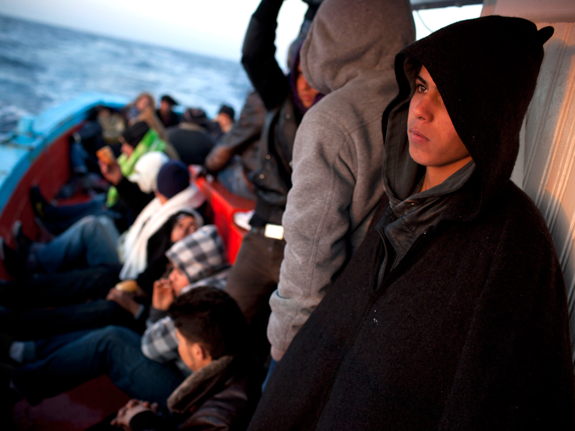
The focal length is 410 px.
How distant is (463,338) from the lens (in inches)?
27.3

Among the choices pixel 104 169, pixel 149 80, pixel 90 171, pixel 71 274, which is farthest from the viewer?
pixel 149 80

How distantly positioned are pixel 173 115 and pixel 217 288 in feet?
16.4

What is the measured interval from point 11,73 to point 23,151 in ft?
50.7

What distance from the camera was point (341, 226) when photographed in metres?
1.09

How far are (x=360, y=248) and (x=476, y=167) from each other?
1.16 feet

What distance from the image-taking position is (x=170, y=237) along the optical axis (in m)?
2.54

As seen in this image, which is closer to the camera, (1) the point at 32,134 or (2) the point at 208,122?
(1) the point at 32,134

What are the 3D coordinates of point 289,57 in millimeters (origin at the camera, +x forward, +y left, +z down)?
(2129, -8, -821)

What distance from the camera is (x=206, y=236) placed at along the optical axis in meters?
2.24

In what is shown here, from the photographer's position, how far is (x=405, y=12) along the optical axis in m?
1.19

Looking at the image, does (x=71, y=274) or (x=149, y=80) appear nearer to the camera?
(x=71, y=274)

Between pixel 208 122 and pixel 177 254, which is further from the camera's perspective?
pixel 208 122

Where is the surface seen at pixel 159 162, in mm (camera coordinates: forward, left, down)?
(3223, 1018, -421)

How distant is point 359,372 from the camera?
84 centimetres

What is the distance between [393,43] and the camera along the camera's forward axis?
1.16 metres

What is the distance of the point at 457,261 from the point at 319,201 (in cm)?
41

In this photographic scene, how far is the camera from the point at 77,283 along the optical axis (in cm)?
238

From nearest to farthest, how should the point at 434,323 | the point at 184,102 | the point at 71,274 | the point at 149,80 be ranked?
the point at 434,323, the point at 71,274, the point at 184,102, the point at 149,80

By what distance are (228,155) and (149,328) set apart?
4.53ft

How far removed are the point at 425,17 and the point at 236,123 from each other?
129cm

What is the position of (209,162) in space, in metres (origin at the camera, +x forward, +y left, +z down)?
(3.01, 0.57, -0.39)

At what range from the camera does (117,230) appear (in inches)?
127
